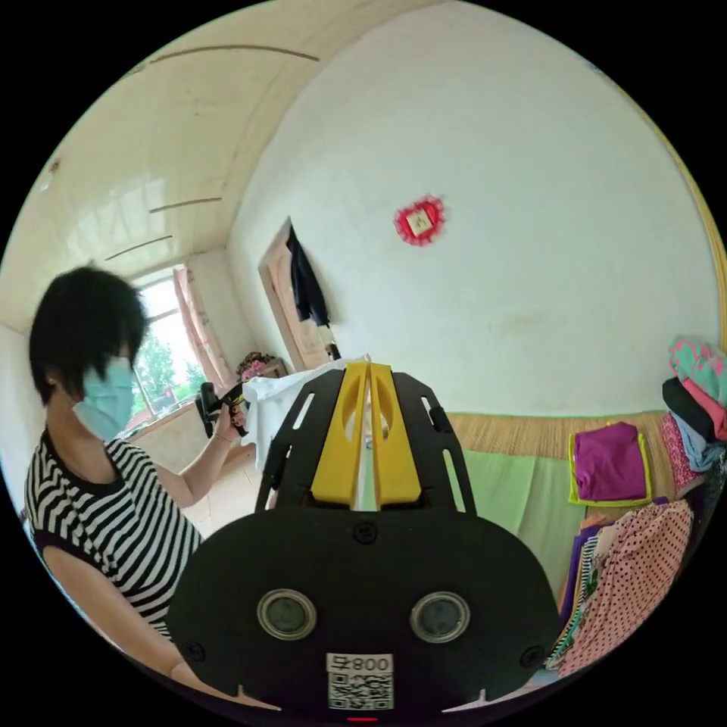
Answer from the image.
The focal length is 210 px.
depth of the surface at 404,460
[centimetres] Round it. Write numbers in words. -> seven centimetres
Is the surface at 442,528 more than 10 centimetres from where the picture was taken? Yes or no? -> no
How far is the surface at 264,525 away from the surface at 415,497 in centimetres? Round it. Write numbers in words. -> four centimetres
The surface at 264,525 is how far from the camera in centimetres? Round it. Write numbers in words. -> four centimetres
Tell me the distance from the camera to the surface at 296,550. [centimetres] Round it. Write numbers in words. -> four centimetres
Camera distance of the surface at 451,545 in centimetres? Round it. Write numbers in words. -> four centimetres
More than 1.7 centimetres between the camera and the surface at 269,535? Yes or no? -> yes
